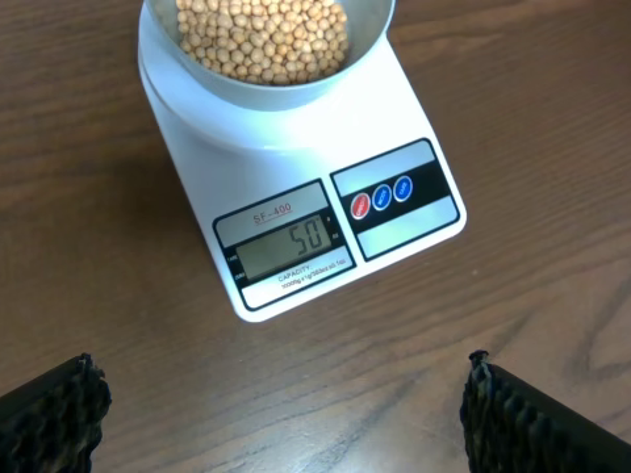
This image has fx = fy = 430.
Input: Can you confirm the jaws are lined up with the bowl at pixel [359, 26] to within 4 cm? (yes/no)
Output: no
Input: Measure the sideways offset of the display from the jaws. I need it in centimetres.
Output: 0.6 cm right
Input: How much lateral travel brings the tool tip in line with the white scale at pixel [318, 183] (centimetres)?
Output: 1.8 cm right
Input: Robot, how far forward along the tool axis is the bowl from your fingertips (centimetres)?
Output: approx. 18.5 cm
